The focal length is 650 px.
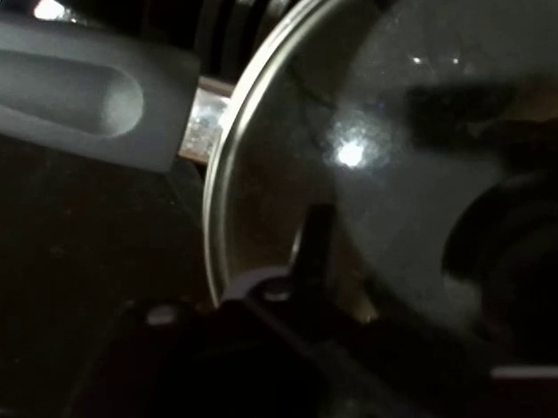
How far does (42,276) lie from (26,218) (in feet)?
0.093

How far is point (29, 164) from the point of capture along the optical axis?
301mm

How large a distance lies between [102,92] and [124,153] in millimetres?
18

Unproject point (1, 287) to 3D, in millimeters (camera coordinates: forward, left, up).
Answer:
(323, 122, -34)

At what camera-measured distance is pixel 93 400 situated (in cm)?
9.6

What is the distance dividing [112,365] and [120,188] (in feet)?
0.683

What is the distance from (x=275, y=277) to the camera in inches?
4.82

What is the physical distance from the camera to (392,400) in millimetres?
83

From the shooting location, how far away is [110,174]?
0.989 ft

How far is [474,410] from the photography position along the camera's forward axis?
0.256ft

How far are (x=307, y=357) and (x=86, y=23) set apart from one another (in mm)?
219

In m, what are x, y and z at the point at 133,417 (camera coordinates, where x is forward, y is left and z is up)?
(0.092, 0.018, -0.027)

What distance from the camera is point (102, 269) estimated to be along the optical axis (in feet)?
1.048

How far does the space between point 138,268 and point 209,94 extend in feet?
0.500

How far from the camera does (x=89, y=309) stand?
1.073ft

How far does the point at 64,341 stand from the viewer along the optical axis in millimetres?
334

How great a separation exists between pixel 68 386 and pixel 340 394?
0.278m

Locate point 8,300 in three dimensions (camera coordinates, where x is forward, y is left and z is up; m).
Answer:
(0.325, 0.119, -0.040)
